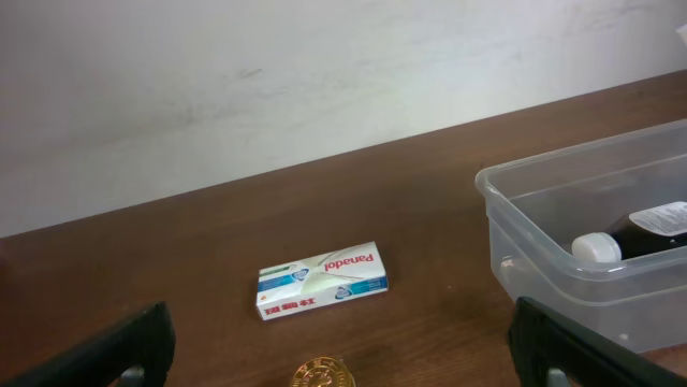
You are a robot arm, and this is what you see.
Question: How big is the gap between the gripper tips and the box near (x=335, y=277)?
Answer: 9.3 in.

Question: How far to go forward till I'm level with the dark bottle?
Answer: 6.6 in.

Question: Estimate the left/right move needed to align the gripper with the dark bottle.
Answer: 9.7 in to the right.

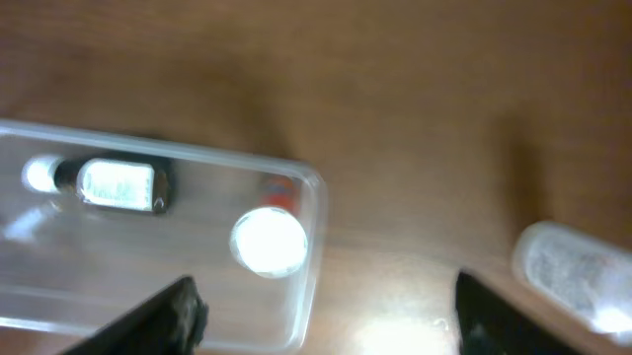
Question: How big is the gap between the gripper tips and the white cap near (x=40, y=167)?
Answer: 11.0 in.

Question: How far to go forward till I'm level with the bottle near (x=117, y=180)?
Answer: 6.0 in.

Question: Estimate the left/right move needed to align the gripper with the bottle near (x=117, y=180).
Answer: 6.1 in to the left.

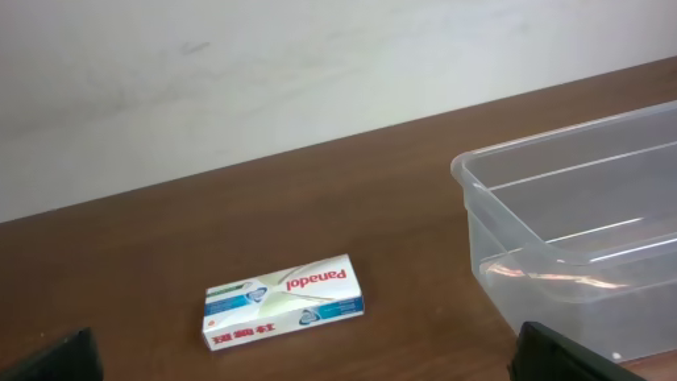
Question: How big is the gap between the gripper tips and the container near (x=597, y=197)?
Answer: 12.9 in.

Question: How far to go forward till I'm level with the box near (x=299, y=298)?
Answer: 7.4 in.

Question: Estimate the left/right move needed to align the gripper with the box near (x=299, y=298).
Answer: 0.3 in to the left.

